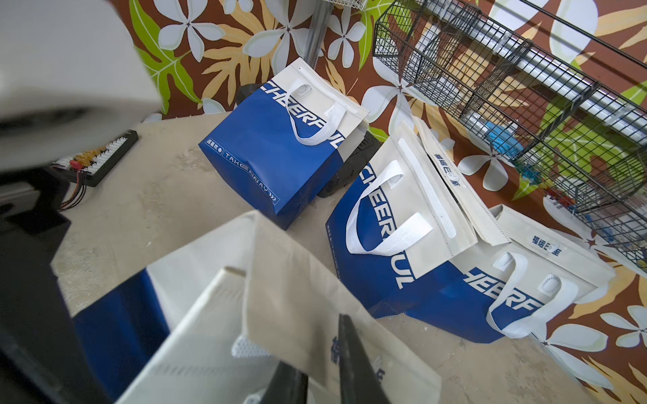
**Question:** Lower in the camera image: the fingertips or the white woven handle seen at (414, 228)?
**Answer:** the fingertips

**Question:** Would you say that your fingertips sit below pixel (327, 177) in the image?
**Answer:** yes

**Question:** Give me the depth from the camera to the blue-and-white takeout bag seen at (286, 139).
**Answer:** 0.404 m

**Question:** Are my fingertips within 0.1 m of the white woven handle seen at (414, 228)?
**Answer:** no

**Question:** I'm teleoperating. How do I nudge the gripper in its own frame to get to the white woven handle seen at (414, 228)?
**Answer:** 0.108 m right; 0.059 m down; 0.167 m forward

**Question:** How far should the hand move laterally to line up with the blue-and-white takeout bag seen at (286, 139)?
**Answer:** 0.067 m left

